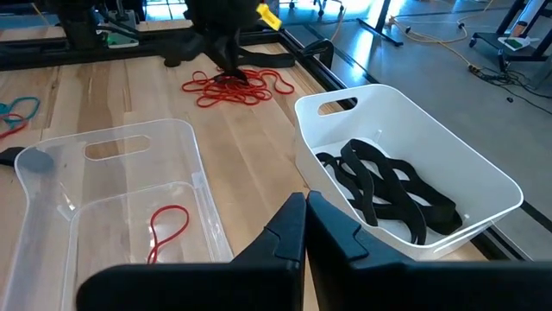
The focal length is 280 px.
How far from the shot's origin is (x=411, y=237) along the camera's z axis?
280 millimetres

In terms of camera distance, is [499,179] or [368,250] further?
[499,179]

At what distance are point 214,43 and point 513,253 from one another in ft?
1.321

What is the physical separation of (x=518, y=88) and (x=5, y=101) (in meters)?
3.276

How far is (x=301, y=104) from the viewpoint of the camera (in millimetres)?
307

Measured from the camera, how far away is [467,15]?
151.78 inches

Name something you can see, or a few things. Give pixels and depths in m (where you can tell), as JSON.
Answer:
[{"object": "white basket", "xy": [414, 112], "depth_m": 0.322}, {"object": "clear basket", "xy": [113, 137]}]

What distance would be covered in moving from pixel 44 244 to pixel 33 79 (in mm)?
331

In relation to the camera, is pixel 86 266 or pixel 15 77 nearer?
pixel 86 266

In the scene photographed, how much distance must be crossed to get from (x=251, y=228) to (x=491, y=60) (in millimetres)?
3530

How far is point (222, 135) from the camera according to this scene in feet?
1.251

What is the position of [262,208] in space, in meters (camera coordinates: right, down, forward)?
(-0.020, 0.055, 0.301)

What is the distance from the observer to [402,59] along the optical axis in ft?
9.000

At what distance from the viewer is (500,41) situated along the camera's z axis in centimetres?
286.9

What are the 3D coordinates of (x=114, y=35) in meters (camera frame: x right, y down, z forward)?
(-0.312, -0.227, 0.516)

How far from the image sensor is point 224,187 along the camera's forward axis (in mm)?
317

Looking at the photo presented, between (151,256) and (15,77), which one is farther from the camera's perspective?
(15,77)

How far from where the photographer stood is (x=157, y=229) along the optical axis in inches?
10.72
